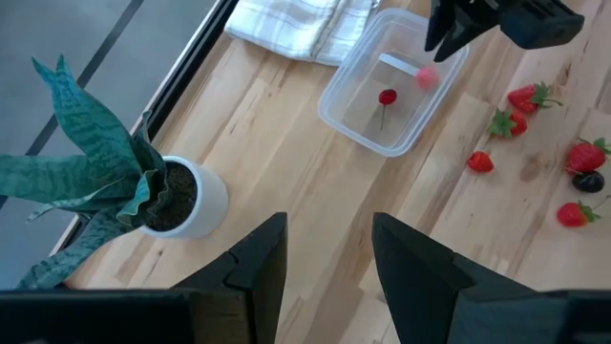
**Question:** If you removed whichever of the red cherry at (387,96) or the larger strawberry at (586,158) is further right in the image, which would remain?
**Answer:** The red cherry

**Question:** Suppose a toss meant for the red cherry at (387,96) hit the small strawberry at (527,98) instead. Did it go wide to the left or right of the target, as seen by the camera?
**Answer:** Right

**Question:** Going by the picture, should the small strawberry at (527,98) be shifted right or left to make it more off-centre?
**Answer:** Right

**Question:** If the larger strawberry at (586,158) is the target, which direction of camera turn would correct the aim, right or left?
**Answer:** Right

